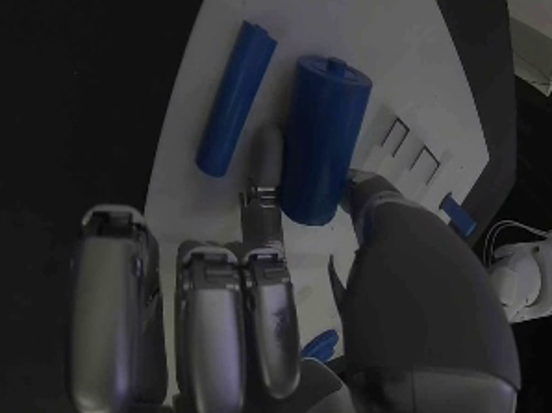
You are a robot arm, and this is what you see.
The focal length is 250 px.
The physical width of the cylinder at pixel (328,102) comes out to 2.9 centimeters.
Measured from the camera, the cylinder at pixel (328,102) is 9.3 centimeters away.
